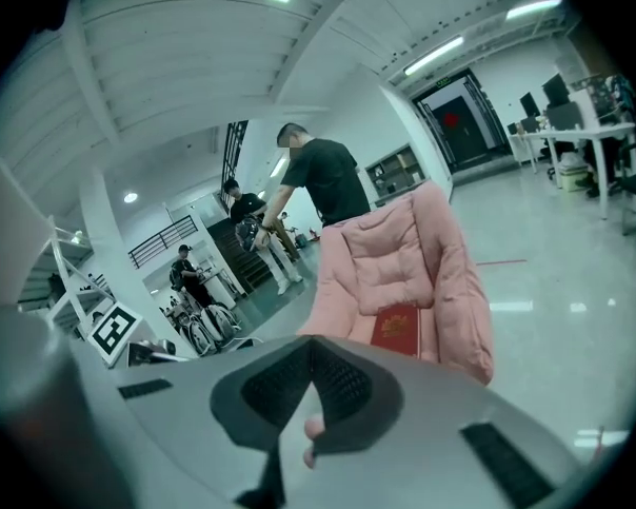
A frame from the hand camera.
[request] Which one is farther, camera-wise: the surface at (218, 191) or the surface at (433, 299)?
[reply] surface at (218, 191)
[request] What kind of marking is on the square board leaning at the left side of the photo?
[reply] It has a blocky black-and-white pattern, like a fiducial marker.
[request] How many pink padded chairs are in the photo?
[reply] Just one
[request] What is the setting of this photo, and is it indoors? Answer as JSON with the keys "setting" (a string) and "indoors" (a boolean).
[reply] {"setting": "open office or workshop space", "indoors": true}
[request] Could you estimate how far the surface at (455, 279) is from the camera? I need it in feet. Leave out the unit.
[reply] 1.2
[request] The chair at (399, 255) or the spot at (397, 331), farther from camera?
[reply] chair
